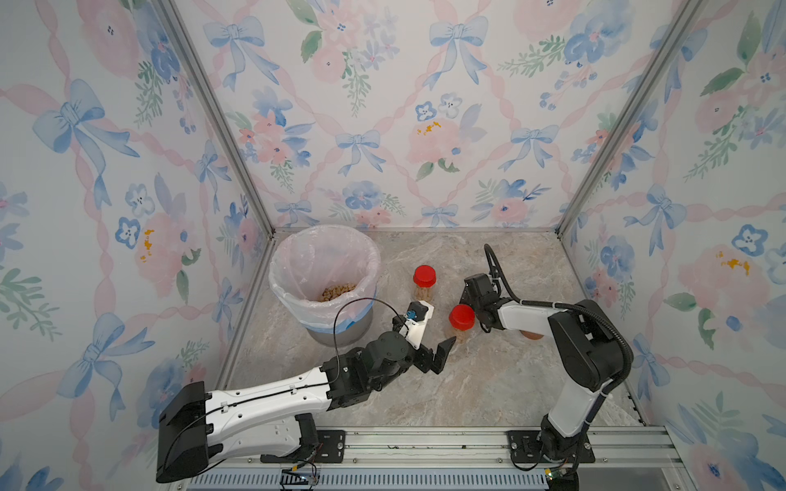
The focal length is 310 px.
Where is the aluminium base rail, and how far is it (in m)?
(385, 449), 0.770 m
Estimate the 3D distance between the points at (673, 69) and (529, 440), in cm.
99.4
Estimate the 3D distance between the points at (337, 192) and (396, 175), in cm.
23.2
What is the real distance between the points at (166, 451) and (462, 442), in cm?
63.5
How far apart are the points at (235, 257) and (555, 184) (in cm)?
115.3
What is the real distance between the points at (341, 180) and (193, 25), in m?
0.538
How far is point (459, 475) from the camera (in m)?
0.724
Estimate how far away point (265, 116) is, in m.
0.913
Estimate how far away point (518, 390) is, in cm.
85.1
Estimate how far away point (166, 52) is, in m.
0.723
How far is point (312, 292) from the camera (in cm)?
94.4
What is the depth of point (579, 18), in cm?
74.0
